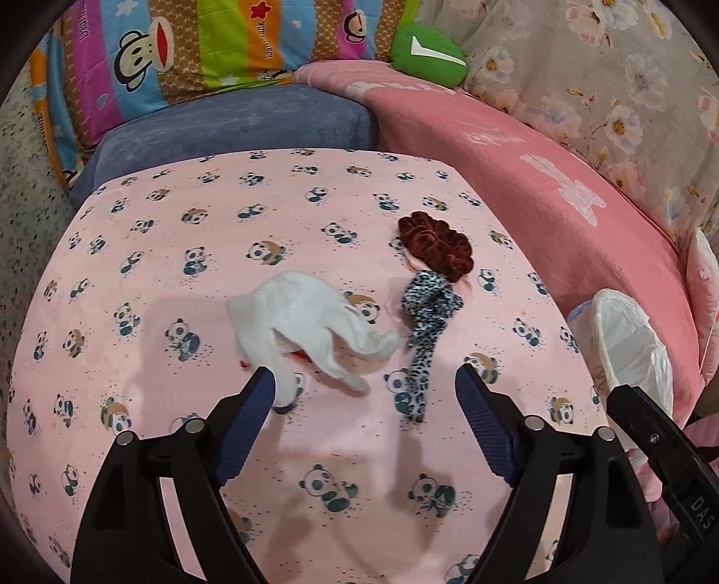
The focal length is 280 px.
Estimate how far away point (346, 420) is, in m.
0.170
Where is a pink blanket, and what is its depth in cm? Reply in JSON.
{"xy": [539, 180], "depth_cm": 40.7}
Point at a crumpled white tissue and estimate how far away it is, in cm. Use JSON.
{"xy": [310, 328], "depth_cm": 17.7}
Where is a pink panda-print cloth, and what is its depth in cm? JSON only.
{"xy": [179, 234], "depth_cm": 23.9}
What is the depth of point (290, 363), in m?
0.186
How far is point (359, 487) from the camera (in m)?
0.144
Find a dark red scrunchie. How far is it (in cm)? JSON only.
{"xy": [438, 243], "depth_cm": 24.3}
